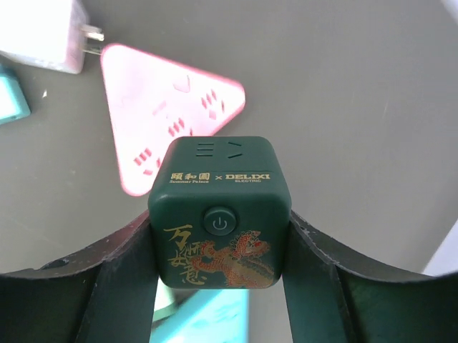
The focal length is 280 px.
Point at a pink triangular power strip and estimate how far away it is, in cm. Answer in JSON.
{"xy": [162, 100], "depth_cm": 26.0}
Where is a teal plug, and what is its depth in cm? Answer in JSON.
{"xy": [15, 108], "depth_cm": 24.1}
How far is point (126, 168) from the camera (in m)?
0.260
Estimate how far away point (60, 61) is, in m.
0.224
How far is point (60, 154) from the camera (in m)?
0.276
